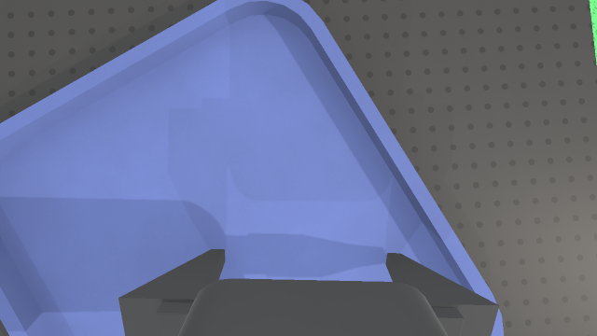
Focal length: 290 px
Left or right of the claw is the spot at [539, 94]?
right
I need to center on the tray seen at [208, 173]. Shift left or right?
left
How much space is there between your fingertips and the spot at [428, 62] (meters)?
0.131 m
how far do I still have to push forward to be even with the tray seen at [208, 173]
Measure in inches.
0.7 in
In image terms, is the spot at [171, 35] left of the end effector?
yep
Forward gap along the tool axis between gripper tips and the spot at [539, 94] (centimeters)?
3.9 cm
